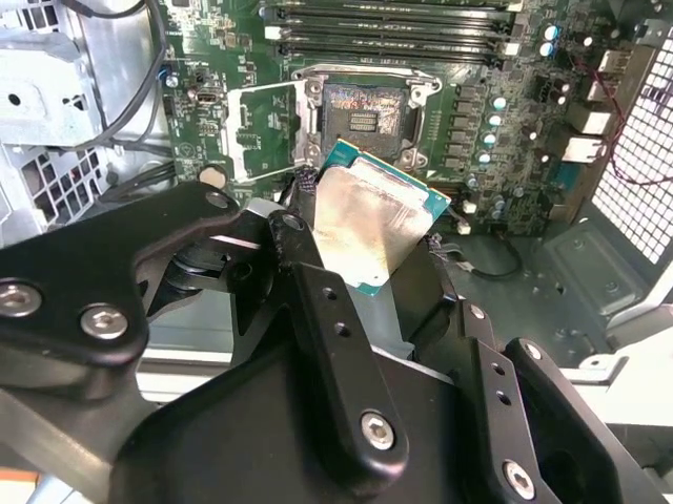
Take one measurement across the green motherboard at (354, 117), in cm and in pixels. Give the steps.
Real size ≈ 28.8 cm
Edges: (168, 117), (580, 117)
Apparent size = 580 - 168 = 412 px
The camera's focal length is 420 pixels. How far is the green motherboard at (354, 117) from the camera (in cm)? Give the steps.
Depth = focal length · real size / apparent size = 420 · 28.8 / 412 = 29.4 cm
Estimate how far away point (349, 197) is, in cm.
13.8
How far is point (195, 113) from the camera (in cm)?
30.0
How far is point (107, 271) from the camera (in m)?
0.070
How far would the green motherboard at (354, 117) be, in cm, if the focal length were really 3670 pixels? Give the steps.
Depth = focal length · real size / apparent size = 3670 · 28.8 / 412 = 256.5 cm
